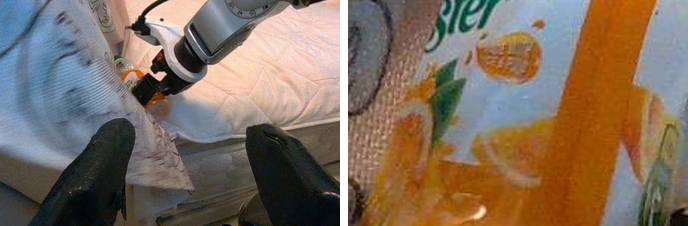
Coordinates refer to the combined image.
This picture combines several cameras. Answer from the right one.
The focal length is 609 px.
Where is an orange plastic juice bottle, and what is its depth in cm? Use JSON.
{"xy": [544, 182], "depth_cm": 8.8}
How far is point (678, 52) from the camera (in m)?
0.093
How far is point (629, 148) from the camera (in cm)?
9.0
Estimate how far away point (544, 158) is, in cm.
8.9
